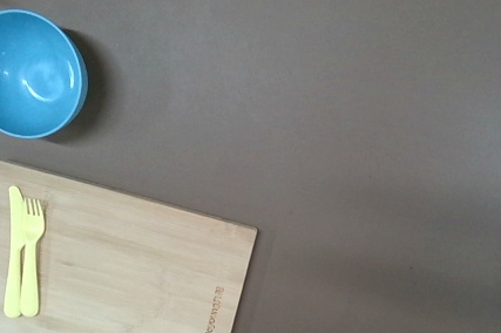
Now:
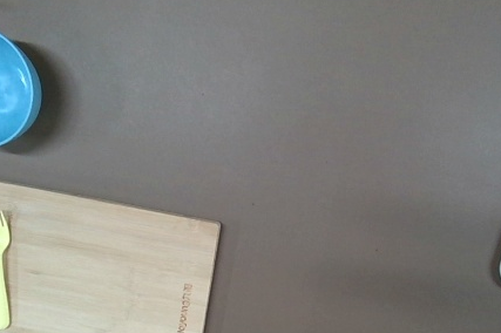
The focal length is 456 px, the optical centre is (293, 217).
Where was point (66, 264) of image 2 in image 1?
[99, 258]
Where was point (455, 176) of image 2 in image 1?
[498, 201]
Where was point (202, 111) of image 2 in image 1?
[248, 115]
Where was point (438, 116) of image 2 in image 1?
[487, 139]
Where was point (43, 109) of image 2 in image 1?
[88, 101]
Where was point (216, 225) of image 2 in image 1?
[253, 231]
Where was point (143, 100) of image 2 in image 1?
[189, 99]
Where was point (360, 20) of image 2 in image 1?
[418, 35]
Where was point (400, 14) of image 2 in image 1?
[459, 32]
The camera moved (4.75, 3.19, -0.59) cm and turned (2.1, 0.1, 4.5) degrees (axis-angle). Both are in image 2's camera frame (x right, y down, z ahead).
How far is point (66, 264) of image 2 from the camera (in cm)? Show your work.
In image 1: (99, 258)
Lens distortion: small
With the camera's turn undone = (99, 258) rotated by (-2.1, -0.1, -4.5) degrees = (102, 290)
Shift in x = 102 − 66 = 36 px
Pixels from centre = 102 − 293 = -191 px
Depth = (focal length × move right − pixels from centre × move ahead) / shift = (456 × 4.75 − (-191) × (-0.59)) / 36 = (2166 − 112.69) / 36 = 2053.31 / 36 = 57.0 cm
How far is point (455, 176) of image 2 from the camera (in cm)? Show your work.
In image 1: (498, 201)
Lens distortion: small
With the camera's turn undone = (498, 201) rotated by (-2.1, -0.1, -4.5) degrees = (496, 202)
Shift in x = 496 − 455 = 41 px
Pixels from centre = 496 − 293 = 203 px
Depth = (focal length × move right − pixels from centre × move ahead) / shift = (456 × 4.75 − 203 × (-0.59)) / 41 = (2166 − (-119.77)) / 41 = 2285.77 / 41 = 55.8 cm
